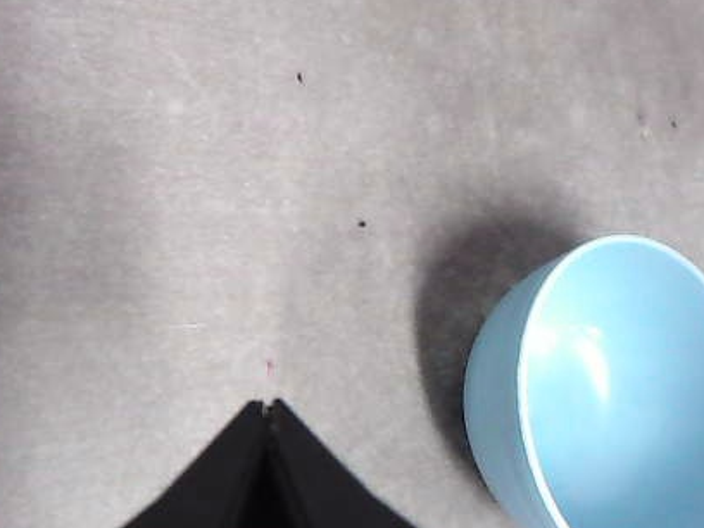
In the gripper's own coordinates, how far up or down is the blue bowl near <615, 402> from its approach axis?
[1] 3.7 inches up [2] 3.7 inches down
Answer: 2
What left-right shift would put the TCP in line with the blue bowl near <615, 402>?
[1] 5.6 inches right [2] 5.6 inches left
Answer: 1
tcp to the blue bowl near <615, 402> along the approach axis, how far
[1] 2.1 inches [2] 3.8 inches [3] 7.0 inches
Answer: 3
